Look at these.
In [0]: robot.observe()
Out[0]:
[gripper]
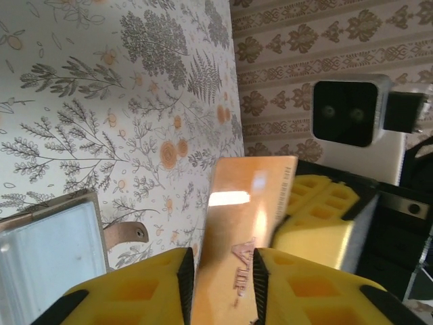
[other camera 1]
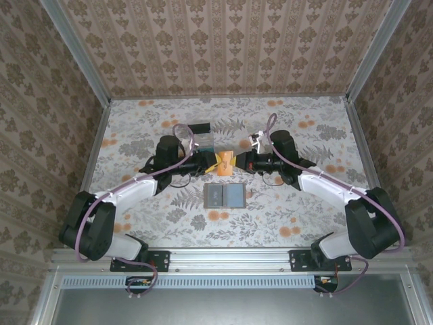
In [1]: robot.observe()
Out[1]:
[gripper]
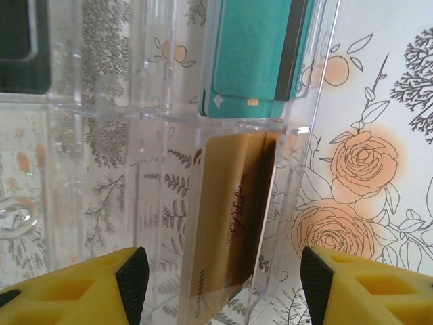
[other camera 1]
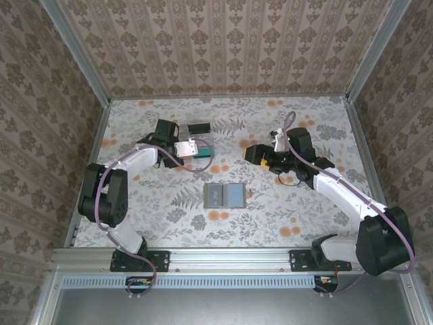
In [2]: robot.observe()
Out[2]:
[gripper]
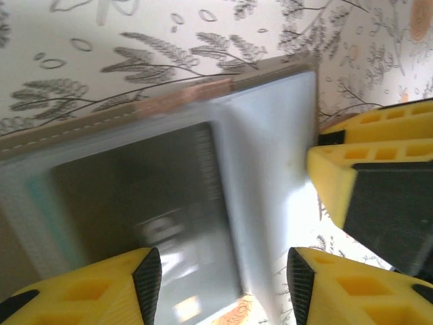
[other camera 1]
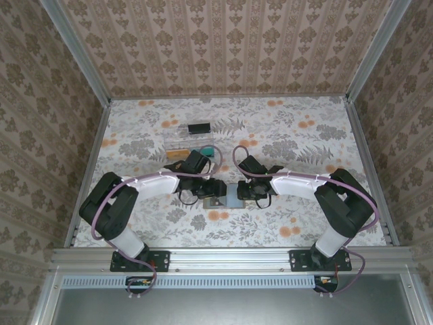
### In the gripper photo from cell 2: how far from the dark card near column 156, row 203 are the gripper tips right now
3.2 centimeters

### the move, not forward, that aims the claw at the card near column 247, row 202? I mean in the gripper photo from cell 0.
right by 1.0 centimeters and up by 1.1 centimeters

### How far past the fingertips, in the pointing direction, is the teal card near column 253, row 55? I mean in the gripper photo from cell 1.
3.2 centimeters

